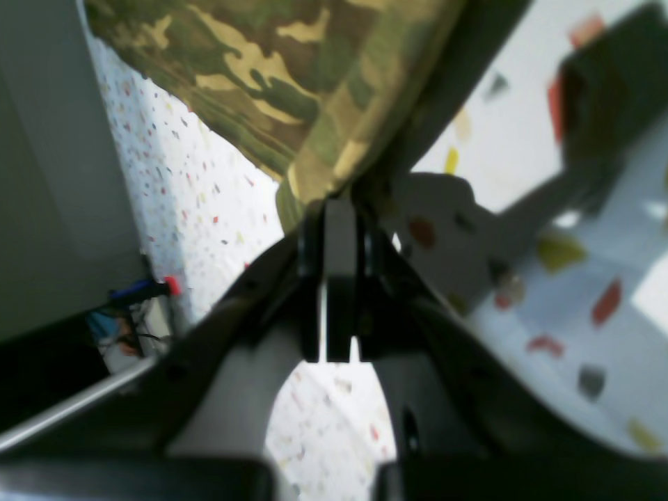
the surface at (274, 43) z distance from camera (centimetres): 18.0
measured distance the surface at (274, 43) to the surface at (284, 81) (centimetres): 1.7
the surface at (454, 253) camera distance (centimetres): 13.9
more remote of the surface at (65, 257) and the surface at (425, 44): surface at (65, 257)
